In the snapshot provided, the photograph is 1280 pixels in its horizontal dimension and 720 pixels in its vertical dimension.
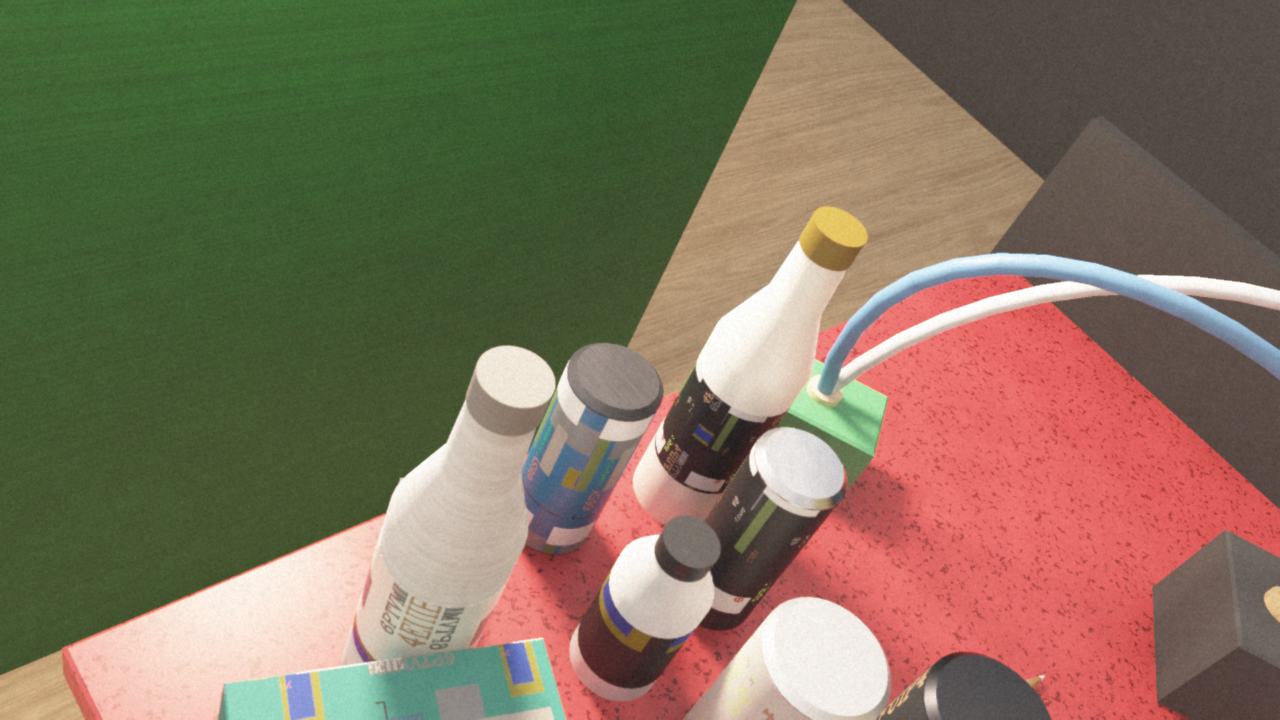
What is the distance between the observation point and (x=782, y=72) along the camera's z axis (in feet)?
8.819

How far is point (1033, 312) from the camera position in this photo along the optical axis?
99.4 cm

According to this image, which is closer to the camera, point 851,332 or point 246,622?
point 246,622

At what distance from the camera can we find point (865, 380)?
84.2 centimetres

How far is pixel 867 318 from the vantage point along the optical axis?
0.633 m

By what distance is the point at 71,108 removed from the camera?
27.93 inches

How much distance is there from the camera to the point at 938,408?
850 mm

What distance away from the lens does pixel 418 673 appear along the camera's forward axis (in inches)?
18.54

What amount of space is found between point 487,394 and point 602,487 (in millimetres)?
209

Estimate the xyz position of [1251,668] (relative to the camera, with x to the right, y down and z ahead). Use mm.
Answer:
(381, 192, 671)

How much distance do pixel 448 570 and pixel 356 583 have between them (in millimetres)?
161

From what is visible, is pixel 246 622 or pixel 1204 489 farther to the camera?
pixel 1204 489

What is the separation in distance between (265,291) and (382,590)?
565mm

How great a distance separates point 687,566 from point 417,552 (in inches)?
5.36

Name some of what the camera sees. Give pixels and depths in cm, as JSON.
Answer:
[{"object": "can", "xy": [769, 518], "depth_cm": 55.6}]

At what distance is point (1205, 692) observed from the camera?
27.38 inches

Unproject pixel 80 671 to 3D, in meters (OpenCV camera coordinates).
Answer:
(-0.259, 0.144, 0.499)

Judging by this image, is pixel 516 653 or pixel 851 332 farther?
pixel 851 332
